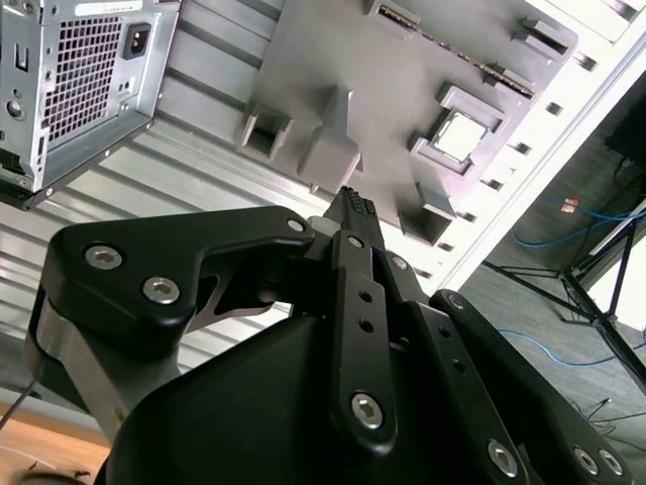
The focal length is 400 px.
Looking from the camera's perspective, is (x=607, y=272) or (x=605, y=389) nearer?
(x=607, y=272)

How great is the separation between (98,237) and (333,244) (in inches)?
2.47

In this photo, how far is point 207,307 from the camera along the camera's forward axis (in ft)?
0.32

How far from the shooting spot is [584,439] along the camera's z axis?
0.269 ft

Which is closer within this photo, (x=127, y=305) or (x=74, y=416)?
(x=127, y=305)

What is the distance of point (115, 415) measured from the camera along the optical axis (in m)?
0.07

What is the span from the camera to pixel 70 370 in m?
0.08

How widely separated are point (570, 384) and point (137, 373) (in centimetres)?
214.8

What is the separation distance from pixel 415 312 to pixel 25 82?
20.3 centimetres

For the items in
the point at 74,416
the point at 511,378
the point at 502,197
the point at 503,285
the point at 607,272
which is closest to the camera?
the point at 511,378

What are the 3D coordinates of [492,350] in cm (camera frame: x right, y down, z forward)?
(4.4, 2.8, 10.2)

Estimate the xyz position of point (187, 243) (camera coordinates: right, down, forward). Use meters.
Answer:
(-0.030, 0.001, 0.088)

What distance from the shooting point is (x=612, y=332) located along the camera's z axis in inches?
42.30

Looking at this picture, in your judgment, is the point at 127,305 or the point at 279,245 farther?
the point at 279,245

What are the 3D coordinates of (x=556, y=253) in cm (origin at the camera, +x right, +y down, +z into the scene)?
(83.5, 4.6, 141.1)

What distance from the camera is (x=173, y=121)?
1.197 feet

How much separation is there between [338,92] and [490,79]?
0.12 meters

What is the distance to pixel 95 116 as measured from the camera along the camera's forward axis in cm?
28.4

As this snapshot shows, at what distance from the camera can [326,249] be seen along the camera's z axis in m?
0.12

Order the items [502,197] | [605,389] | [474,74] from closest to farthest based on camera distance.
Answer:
1. [474,74]
2. [502,197]
3. [605,389]

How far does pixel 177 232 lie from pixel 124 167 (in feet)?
1.15

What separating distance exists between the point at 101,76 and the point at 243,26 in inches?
4.65

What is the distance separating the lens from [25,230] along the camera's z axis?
0.44 meters
